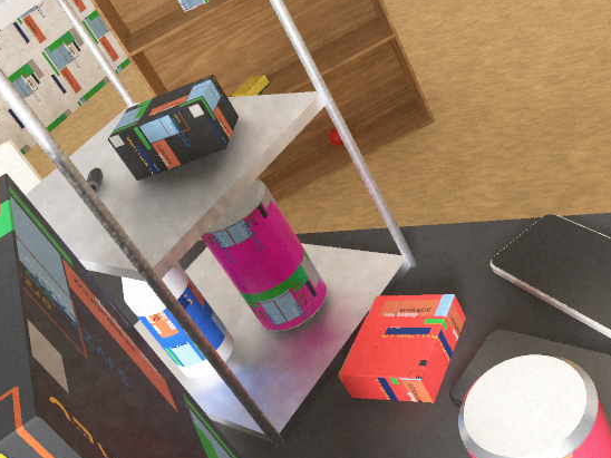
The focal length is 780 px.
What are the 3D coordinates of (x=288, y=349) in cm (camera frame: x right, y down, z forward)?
(-1.4, 10.0, 65.0)

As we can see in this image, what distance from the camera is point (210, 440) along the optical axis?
1.347ft

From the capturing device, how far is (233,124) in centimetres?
60.7

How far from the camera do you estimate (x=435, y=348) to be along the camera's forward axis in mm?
552

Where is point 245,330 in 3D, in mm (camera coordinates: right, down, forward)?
(-53, 90, 698)

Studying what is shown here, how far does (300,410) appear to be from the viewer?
1.947 feet

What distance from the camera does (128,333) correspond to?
39.2cm

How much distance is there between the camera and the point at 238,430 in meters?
0.618

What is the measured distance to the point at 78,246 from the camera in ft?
1.864

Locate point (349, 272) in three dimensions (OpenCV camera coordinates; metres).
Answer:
(0.039, 0.039, 0.694)

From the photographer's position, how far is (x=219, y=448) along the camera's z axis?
0.421m

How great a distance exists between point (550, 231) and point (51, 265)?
1.360 ft

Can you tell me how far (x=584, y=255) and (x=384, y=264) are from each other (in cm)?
17.5

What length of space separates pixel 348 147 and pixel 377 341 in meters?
0.151

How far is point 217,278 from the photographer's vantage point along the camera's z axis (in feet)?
2.587
